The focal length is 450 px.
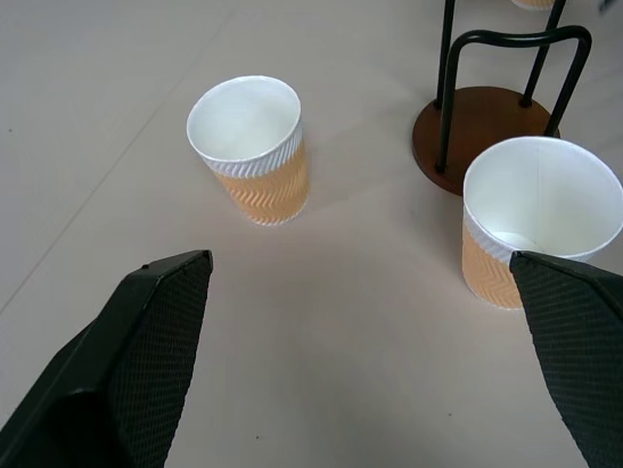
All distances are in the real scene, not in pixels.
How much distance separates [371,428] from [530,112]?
0.255 m

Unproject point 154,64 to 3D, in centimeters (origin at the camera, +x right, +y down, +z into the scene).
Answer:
(-15.9, -17.3, 45.0)

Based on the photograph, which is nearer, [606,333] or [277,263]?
[606,333]

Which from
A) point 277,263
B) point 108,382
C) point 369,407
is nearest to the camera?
point 108,382

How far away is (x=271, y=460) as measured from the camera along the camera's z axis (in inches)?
9.52

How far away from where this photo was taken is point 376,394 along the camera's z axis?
0.253 meters

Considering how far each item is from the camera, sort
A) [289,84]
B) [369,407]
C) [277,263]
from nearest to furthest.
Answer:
[369,407], [277,263], [289,84]

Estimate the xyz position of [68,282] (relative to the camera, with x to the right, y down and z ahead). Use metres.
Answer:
(-0.179, 0.036, 0.328)

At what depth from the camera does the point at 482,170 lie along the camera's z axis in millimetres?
235

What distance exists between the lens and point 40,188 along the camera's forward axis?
0.386m

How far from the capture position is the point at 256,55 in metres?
0.431

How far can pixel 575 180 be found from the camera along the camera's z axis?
23.0 centimetres

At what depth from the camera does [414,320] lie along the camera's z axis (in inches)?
10.72

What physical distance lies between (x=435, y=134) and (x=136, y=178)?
24.4cm

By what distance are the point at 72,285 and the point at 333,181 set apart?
207mm

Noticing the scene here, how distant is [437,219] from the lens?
305mm

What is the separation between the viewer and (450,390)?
0.249 metres

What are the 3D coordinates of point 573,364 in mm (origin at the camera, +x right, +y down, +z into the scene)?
(47, 23, 79)

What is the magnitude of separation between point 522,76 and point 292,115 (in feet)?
0.691

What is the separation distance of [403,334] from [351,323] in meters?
0.032

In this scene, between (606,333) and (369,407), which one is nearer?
(606,333)

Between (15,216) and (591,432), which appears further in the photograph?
(15,216)
